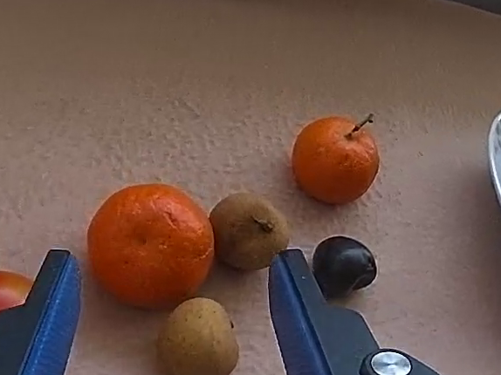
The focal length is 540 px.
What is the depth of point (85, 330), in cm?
16.2
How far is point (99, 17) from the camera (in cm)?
27.0
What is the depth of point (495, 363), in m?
0.177
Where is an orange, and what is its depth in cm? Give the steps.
Pixel: (149, 236)
Opposite edges: (87, 245), (213, 245)
Size in pixels = 213 − 87 = 126 px
Actual size ≈ 4.0 cm
Depth = focal length × actual size ÷ size in pixels = 540 × 4.0 ÷ 126 = 17.1 cm
